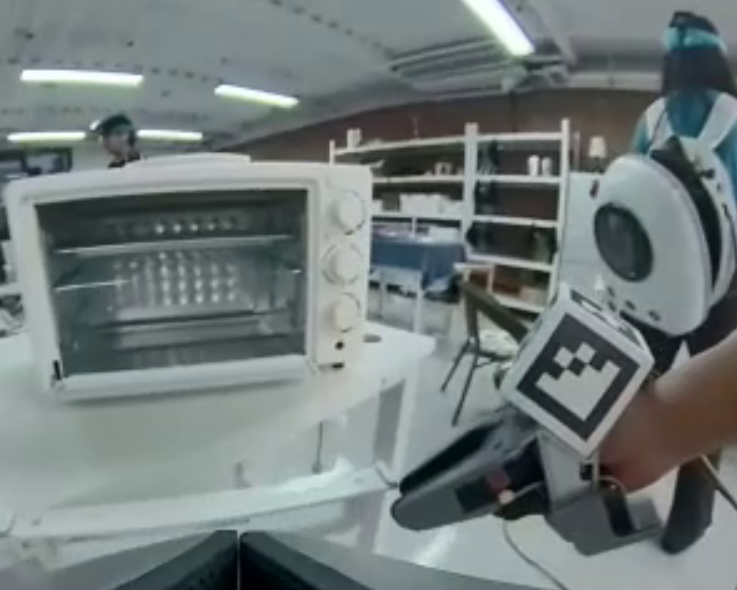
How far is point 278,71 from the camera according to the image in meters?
4.460

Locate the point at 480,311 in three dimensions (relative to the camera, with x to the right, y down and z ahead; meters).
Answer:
(0.533, 0.071, 1.883)

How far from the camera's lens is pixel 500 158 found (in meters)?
4.323

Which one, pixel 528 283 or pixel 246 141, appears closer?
pixel 528 283

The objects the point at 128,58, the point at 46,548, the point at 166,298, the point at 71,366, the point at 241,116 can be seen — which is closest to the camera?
the point at 46,548

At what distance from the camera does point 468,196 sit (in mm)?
4408

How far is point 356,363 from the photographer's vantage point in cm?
59.4

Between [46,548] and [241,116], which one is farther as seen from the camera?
[241,116]

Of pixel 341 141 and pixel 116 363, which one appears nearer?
pixel 116 363

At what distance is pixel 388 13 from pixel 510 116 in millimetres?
1764

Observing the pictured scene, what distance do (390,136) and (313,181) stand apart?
16.217 feet

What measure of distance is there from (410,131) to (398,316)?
241.2 cm

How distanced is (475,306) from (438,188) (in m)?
3.141

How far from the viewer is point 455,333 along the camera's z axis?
3.502 meters

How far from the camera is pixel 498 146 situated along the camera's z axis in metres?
4.261

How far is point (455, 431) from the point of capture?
6.169 feet

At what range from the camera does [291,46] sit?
3842 mm

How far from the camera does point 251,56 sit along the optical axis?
3.949 meters

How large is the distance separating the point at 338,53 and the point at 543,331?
4.802 meters

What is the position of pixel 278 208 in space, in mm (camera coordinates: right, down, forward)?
(-107, -109, 464)

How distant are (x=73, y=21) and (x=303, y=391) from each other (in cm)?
406.3

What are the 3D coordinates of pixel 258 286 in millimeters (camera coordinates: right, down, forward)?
(-191, -18, 655)

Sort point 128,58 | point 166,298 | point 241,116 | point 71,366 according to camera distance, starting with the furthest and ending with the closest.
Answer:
point 241,116, point 128,58, point 166,298, point 71,366
